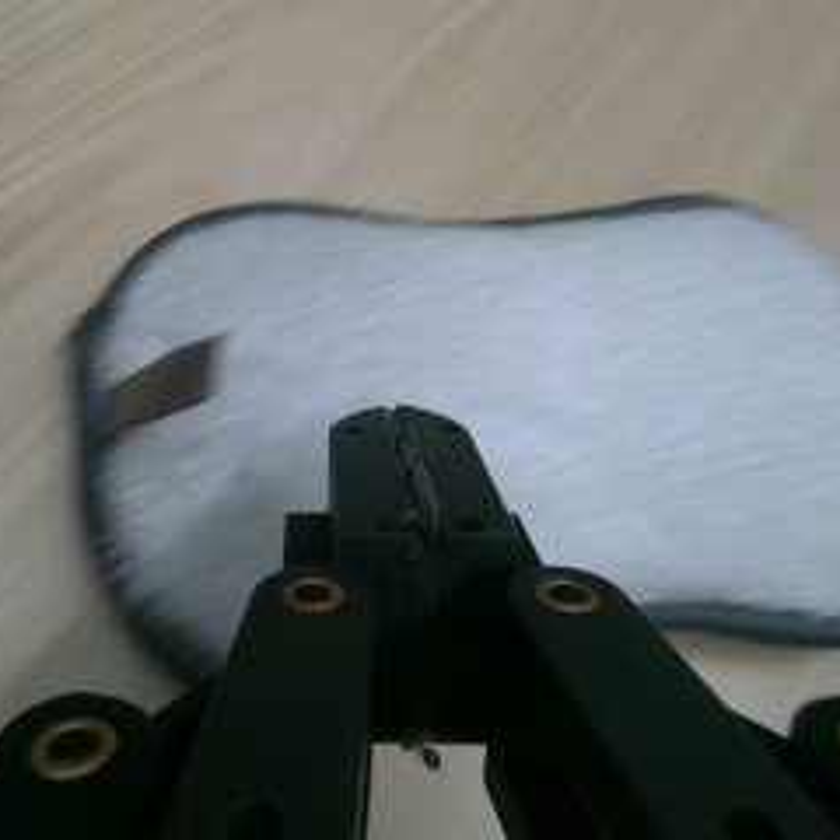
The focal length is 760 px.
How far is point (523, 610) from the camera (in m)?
0.07
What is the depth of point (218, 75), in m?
0.18
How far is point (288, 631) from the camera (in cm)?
6.6
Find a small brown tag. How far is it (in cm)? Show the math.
Position in the image: (162, 383)
Edge pixels: (98, 420), (217, 361)
Apparent span = √((217 - 98)² + (420 - 361)²) = 133 px
Physical span ≈ 2.5 cm
Depth = focal length × physical span / apparent span = 760 × 2.5 / 133 = 14.3 cm
